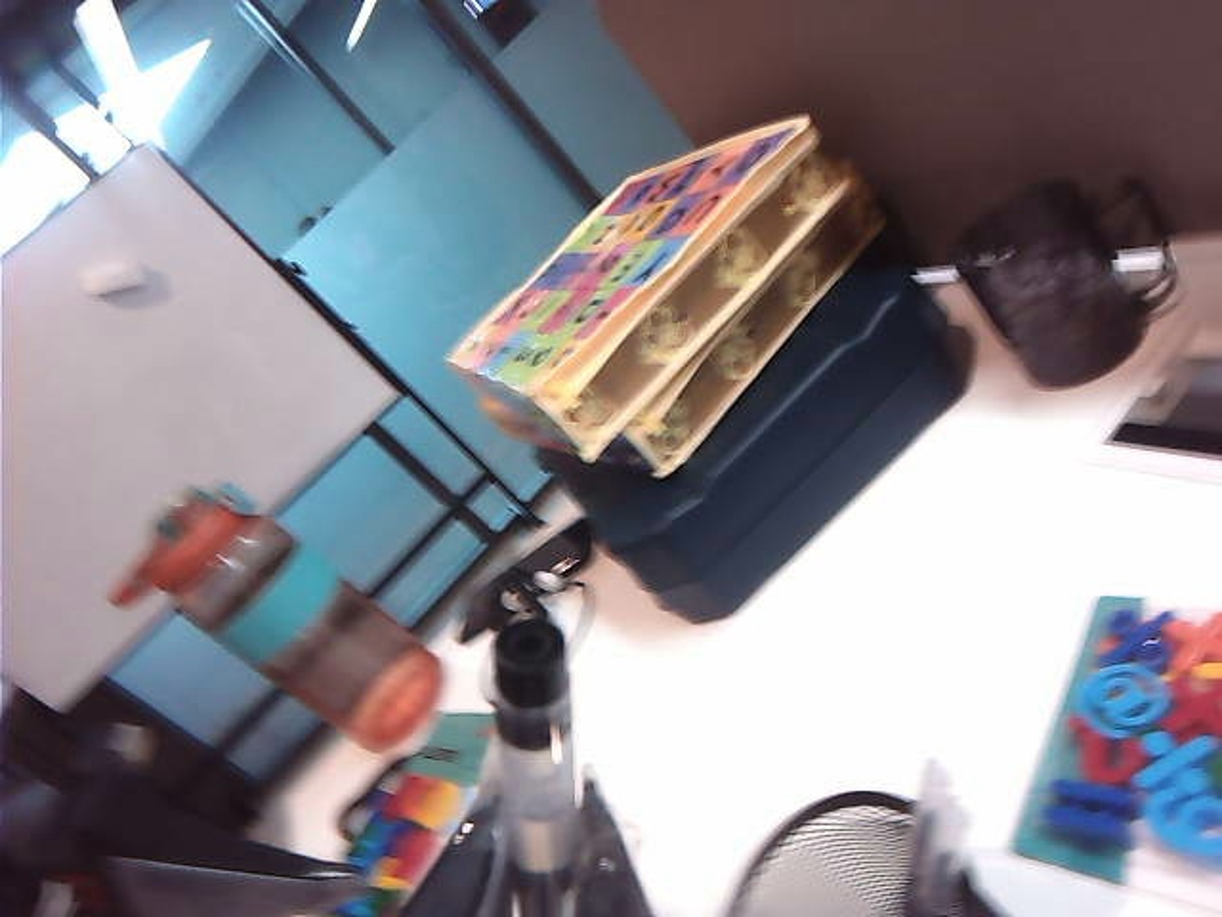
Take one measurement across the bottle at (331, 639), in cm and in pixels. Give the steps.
True size: about 26.7 cm
Endpoints: (154, 538), (436, 699)
Size in the image = sqrt((436 - 154)^2 + (699 - 538)^2) = 325 px
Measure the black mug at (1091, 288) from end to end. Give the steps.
True size: about 11.3 cm
Endpoints: (1026, 190), (1132, 351)
Size in the image = sqrt((1132 - 1026)^2 + (351 - 190)^2) = 193 px
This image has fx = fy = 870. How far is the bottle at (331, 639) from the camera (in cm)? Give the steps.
Distance from the camera = focal length * true size / size in the image = 870 * 26.7 / 325 = 71.5 cm
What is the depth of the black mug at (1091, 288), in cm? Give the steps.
Distance from the camera = focal length * true size / size in the image = 870 * 11.3 / 193 = 50.9 cm
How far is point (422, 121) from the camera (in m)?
3.08
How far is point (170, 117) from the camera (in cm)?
304.4
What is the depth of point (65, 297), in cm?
208.4
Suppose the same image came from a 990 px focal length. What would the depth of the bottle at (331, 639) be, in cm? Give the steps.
Distance from the camera = focal length * true size / size in the image = 990 * 26.7 / 325 = 81.3 cm
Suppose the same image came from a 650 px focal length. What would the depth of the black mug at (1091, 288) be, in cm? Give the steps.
Distance from the camera = focal length * true size / size in the image = 650 * 11.3 / 193 = 38.1 cm
